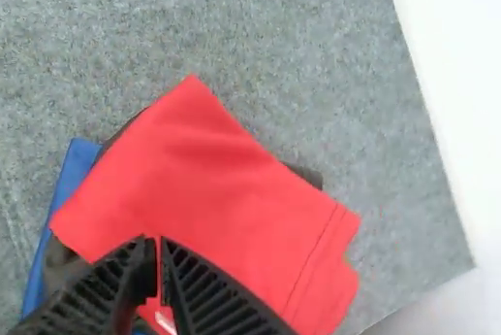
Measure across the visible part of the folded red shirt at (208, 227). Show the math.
Physical span ≈ 18.4 cm
Opposite edges: (110, 144), (332, 331)
Span in the image = √((332 - 110)² + (331 - 144)²) = 290 px
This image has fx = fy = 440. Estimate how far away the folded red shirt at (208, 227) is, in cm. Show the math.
Depth = focal length · physical span / span in the image = 440 · 18.4 / 290 = 27.9 cm
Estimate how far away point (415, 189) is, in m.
0.41
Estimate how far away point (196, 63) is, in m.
0.35
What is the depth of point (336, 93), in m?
0.39
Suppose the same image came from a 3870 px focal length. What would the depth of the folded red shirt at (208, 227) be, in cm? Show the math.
Depth = focal length · physical span / span in the image = 3870 · 18.4 / 290 = 245.5 cm
